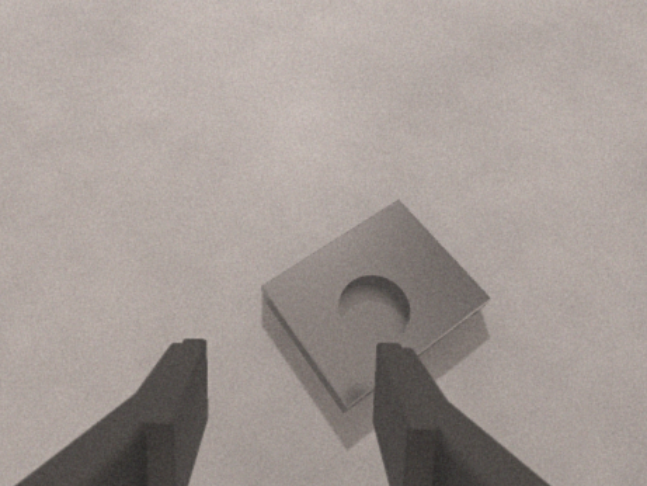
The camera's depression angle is 63 deg.
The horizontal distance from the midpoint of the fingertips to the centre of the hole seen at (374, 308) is 4 cm.
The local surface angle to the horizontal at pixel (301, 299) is 0 deg.
